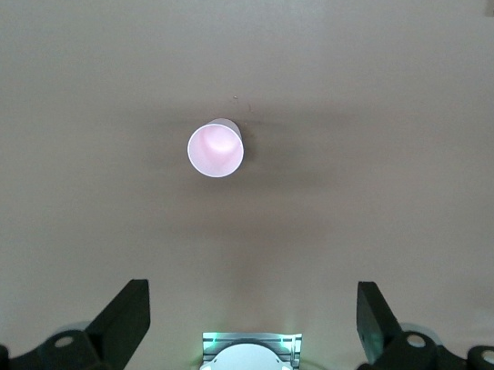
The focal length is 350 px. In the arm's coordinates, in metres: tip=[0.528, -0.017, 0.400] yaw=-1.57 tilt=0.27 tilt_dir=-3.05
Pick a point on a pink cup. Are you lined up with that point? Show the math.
Pink cup: pixel (215, 146)
Going straight down, the gripper lands at: (263, 105)
Error right in the image ≈ -0.078 m
Error up in the image ≈ -0.062 m
Image right, in the arm's axes = (cos(yaw), sin(yaw)) = (cos(-1.57), sin(-1.57)) = (0.001, -1.000)
Image up, in the arm's axes = (-sin(yaw), cos(yaw)) = (1.000, 0.001)
Move = error right * image right + error up * image up = -0.078 * (0.001, -1.000) + (-0.062) * (1.000, 0.001) = (-0.062, 0.078) m
Target = tip + move = (0.528, -0.017) + (-0.062, 0.078) = (0.466, 0.061) m
Length of the move = sqrt((-0.062)^2 + 0.078^2) = 0.100 m
Lined up (within 0.02 m)? 0.100 >= 0.02, so no
